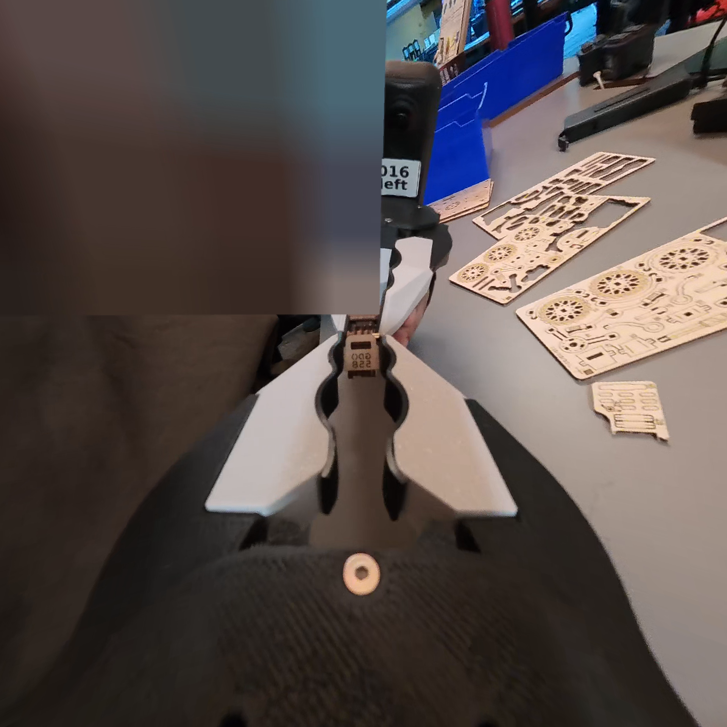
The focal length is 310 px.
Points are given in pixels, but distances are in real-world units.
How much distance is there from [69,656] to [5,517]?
18.5 cm

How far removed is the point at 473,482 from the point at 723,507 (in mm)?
144

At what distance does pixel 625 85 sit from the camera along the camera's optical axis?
50.2 centimetres

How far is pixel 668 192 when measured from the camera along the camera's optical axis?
277 mm

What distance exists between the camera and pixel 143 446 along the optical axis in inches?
6.57

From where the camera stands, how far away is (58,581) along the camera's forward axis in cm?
16.6

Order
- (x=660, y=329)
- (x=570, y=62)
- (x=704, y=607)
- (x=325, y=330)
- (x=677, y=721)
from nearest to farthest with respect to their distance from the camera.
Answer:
(x=677, y=721)
(x=704, y=607)
(x=660, y=329)
(x=325, y=330)
(x=570, y=62)

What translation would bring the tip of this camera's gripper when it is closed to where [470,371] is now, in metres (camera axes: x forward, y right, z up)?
(0.092, 0.086, -0.021)

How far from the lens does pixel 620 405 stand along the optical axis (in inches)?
6.76

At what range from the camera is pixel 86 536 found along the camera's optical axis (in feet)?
0.447

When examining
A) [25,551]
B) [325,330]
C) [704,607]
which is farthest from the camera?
[325,330]

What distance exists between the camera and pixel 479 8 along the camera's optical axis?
362.1 cm

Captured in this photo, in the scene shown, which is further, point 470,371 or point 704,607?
point 470,371

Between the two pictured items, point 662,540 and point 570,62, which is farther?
point 570,62

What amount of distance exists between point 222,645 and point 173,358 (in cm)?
19.4

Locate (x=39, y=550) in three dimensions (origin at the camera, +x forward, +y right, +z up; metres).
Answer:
(0.164, -0.174, -0.100)

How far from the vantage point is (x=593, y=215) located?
30.5 centimetres

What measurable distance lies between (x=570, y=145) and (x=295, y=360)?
0.502 m

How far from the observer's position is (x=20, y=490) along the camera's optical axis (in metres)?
0.164

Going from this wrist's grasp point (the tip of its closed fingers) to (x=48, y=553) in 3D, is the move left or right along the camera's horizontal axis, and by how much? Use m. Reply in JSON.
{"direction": "left", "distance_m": 0.172}

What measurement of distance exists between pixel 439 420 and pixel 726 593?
135mm

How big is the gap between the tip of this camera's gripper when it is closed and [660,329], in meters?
0.190

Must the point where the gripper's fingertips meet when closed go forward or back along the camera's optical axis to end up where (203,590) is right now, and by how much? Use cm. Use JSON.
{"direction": "back", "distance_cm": 10.5}

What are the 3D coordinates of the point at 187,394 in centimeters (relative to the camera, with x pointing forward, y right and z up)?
(19.7, -11.3, -2.0)

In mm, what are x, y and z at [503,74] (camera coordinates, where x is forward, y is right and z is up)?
(696, 318, 660)

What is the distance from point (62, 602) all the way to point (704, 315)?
0.402 m
